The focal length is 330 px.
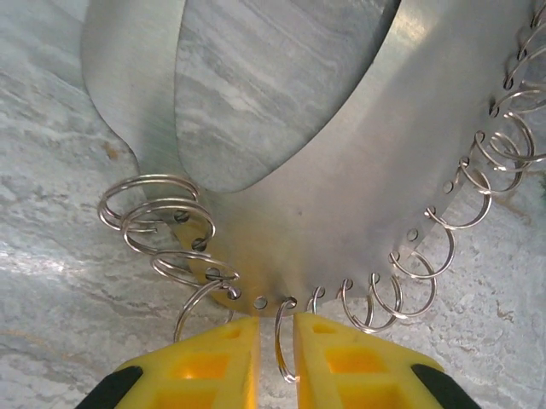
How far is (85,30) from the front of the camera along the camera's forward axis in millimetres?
77

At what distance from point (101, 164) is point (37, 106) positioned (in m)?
0.02

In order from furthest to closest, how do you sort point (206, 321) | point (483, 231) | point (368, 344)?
1. point (483, 231)
2. point (206, 321)
3. point (368, 344)

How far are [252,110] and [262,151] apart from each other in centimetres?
1.2

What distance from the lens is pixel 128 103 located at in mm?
83

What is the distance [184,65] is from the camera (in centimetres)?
8.5

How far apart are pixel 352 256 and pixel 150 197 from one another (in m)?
0.07

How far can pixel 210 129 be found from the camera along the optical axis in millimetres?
90

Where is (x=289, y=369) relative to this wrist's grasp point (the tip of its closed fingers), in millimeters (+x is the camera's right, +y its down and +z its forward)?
(4, 21, 20)

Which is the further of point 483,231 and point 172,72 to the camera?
point 483,231

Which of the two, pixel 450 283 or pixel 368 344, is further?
pixel 450 283

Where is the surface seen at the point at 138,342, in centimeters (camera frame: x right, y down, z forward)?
(-4.0, 4.1, 9.7)

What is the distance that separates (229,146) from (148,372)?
5.7 cm

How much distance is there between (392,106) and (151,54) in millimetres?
71

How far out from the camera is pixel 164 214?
9.0cm

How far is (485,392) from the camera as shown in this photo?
0.473 feet

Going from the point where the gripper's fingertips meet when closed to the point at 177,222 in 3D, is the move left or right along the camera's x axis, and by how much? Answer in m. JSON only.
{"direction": "left", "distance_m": 0.028}

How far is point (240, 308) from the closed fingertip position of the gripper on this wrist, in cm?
1.6

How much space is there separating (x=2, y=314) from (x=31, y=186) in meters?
0.04

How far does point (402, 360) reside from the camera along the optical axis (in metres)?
0.07

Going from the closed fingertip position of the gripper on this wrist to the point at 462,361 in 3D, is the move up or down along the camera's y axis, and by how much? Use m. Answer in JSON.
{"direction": "down", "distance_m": 0.029}

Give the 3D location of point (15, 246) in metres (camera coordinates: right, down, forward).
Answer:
(-0.065, 0.011, 0.083)

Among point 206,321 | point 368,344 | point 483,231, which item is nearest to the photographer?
point 368,344

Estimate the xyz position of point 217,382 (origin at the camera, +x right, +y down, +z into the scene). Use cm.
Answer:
(-1.0, 3.2, 6.0)

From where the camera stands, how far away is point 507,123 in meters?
0.12

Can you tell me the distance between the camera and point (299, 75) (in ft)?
0.30

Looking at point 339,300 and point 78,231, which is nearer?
point 78,231
